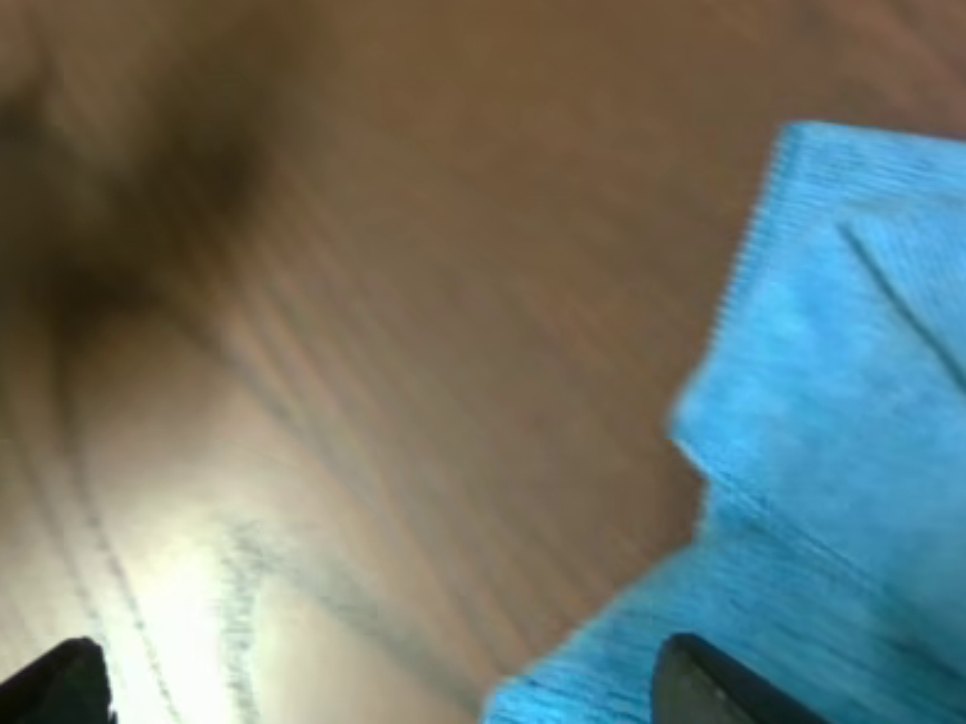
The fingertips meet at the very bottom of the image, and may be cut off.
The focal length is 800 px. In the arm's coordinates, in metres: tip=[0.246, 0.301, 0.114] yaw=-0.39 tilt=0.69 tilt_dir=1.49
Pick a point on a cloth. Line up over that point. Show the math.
Cloth: at (920, 418)
Spot straight below the gripper: (487, 637)
Offset right in the picture ≈ 0.105 m
Offset up in the picture ≈ 0.052 m
Picture right, in the arm's axes = (cos(yaw), sin(yaw)) = (cos(-0.39), sin(-0.39)) = (0.925, -0.380)
Picture up, in the arm's axes = (-sin(yaw), cos(yaw)) = (0.380, 0.925)
Move = offset right × picture right + offset up × picture up = 0.105 × (0.925, -0.380) + 0.052 × (0.380, 0.925) = (0.117, 0.008) m
Target = tip + move = (0.246, 0.301) + (0.117, 0.008) = (0.363, 0.309) m
Distance to move = √(0.117² + 0.008²) = 0.117 m
Already lined up (within 0.02 m)? 0.117 ≥ 0.02, so no
